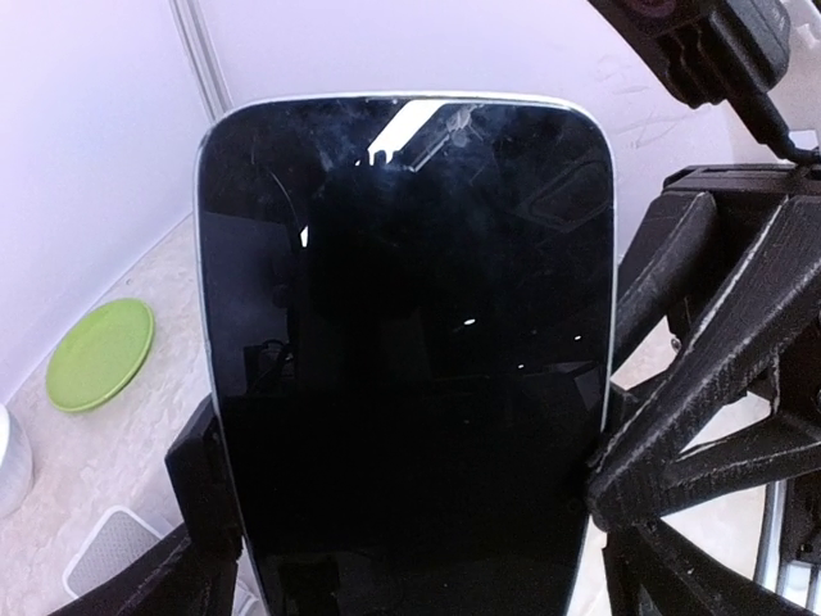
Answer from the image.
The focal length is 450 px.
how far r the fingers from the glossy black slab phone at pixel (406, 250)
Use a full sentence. The distance separating the glossy black slab phone at pixel (406, 250) from the fingertips is 6.5 cm.
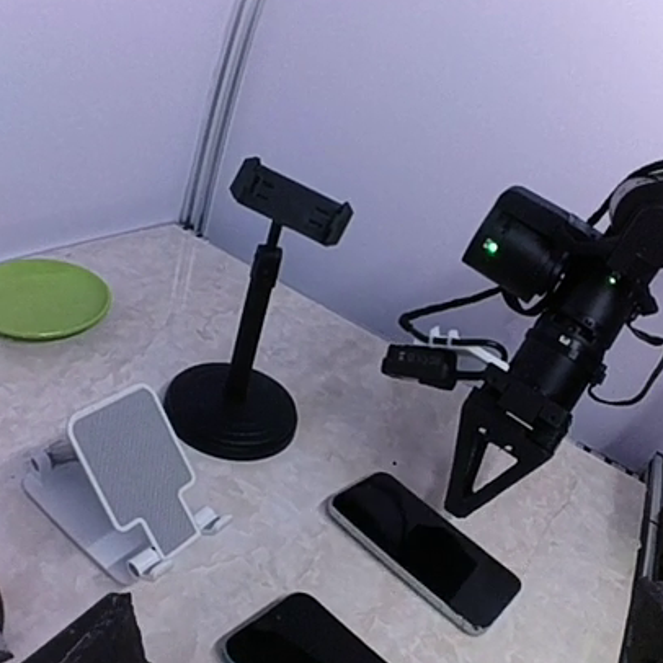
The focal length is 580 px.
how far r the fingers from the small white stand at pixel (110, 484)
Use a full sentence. The distance separating the small white stand at pixel (110, 484) from the fingertips is 23.4 cm.
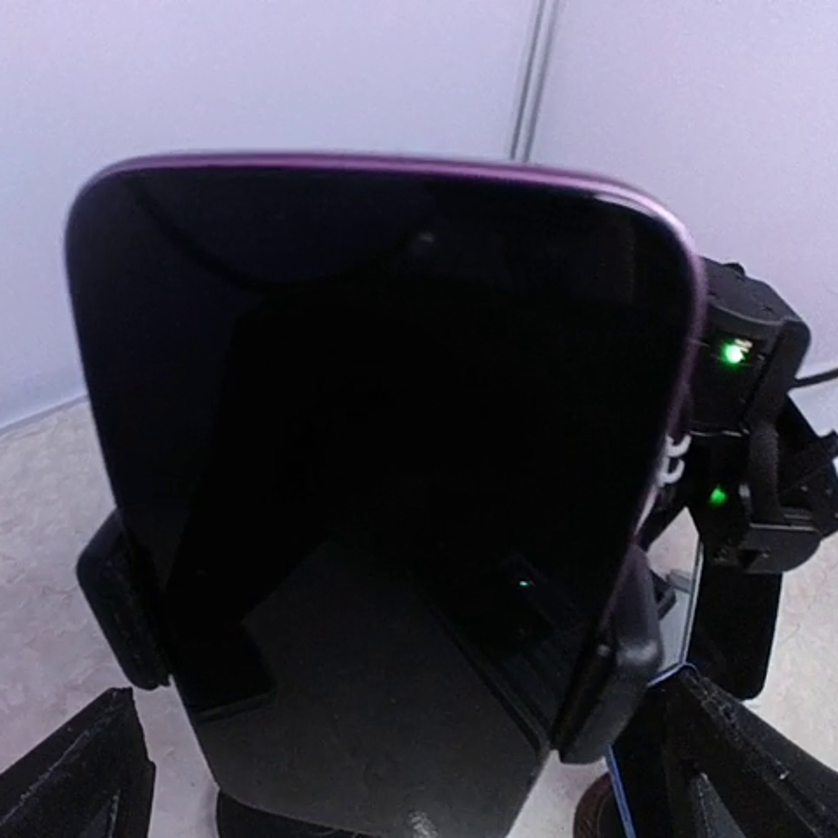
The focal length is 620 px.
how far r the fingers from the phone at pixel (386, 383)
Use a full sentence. The distance separating the phone at pixel (386, 383) from the fingertips is 6.0 cm.
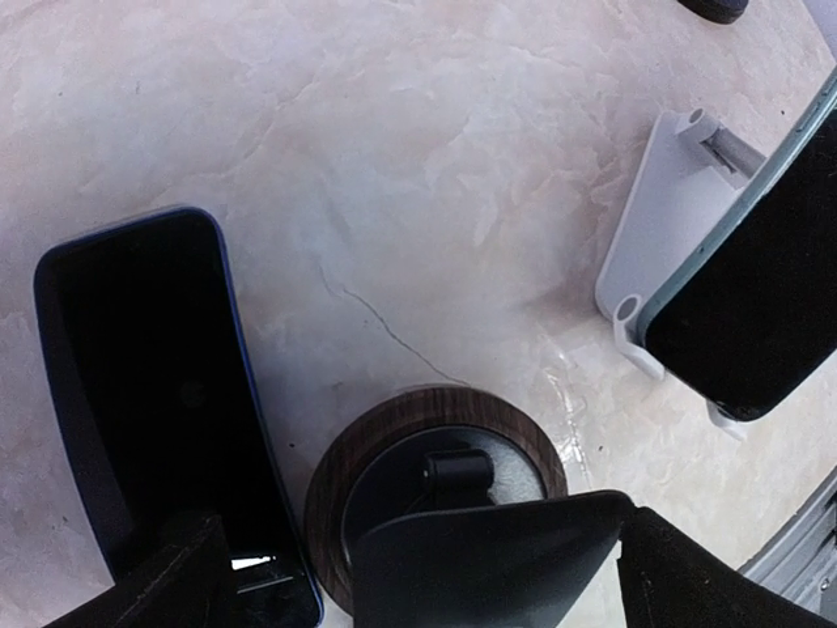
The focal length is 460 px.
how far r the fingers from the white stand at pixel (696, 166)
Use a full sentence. The distance separating the white stand at pixel (696, 166) from the fingertips is 19.4 cm.
